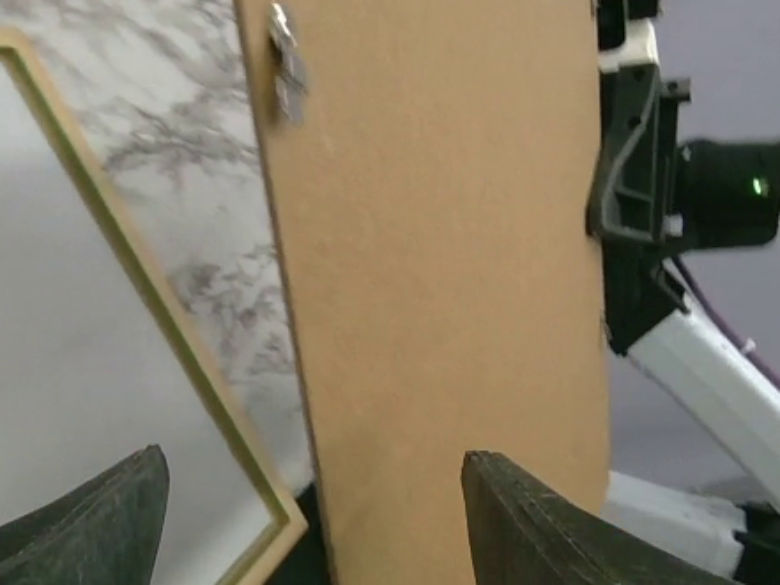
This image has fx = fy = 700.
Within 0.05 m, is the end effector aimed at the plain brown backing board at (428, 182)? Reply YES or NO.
YES.
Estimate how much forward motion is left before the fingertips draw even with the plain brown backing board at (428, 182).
Roughly 0.081 m.
